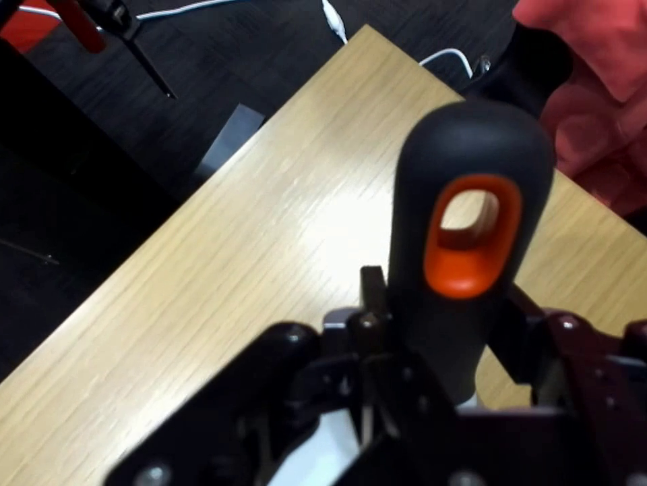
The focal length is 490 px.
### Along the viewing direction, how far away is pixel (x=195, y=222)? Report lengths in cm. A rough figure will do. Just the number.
33

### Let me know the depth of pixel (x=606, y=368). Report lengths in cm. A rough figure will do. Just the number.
10

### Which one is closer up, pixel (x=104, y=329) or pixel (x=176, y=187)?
pixel (x=104, y=329)

